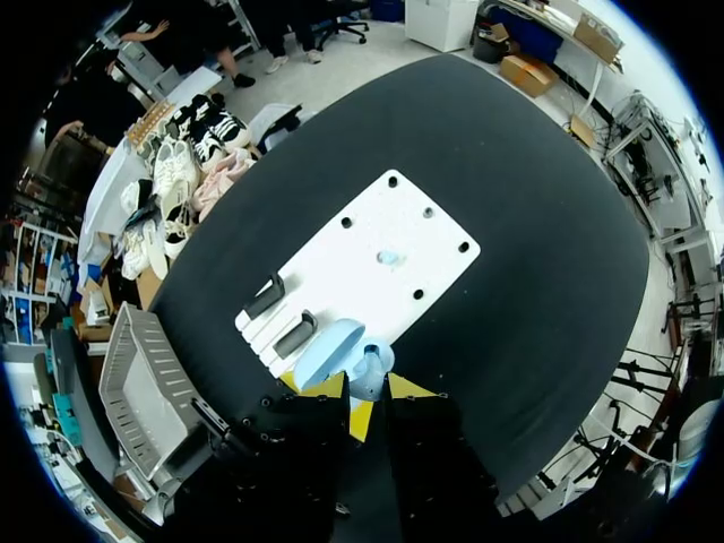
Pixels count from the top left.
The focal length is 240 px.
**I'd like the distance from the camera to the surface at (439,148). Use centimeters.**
approximately 29.9 cm

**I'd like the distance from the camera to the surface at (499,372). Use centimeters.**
approximately 25.9 cm

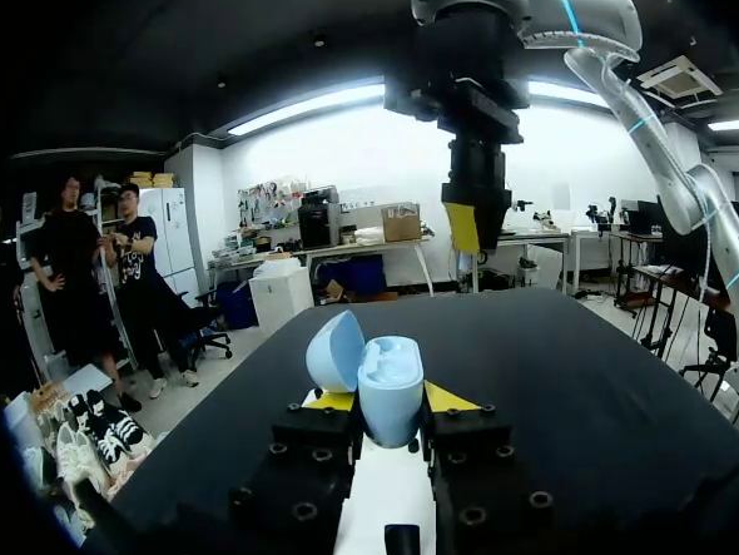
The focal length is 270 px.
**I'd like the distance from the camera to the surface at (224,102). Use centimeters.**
approximately 262.0 cm

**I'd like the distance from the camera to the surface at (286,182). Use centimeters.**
approximately 321.9 cm

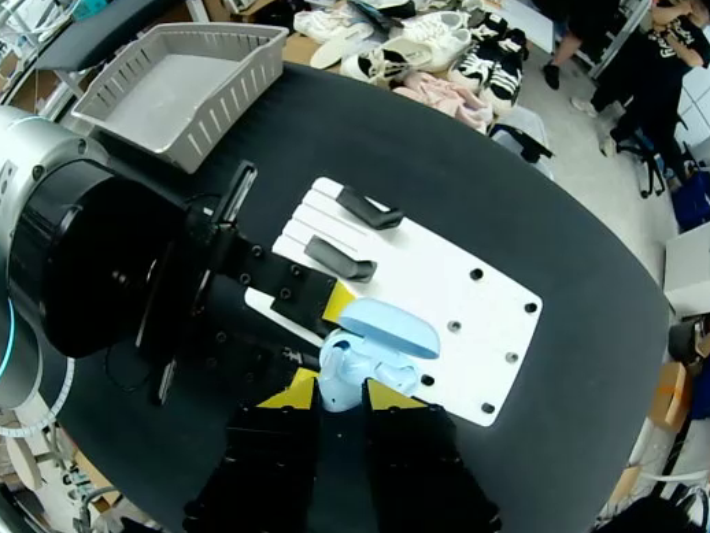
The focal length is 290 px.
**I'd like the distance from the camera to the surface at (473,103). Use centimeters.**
approximately 58.2 cm

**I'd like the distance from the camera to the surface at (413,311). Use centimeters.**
approximately 28.1 cm

